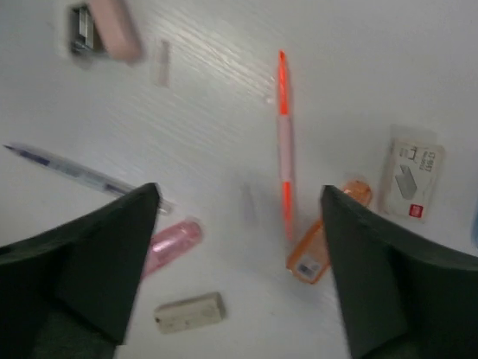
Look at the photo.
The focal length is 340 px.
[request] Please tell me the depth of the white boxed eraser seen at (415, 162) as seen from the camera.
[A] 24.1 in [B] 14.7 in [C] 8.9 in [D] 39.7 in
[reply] [C]
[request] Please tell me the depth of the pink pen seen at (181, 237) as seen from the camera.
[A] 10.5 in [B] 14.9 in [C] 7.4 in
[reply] [A]
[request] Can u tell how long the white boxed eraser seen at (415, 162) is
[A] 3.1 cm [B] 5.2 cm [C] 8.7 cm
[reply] [B]
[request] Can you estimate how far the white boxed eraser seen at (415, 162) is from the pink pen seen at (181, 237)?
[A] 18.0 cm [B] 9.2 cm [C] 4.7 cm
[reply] [A]
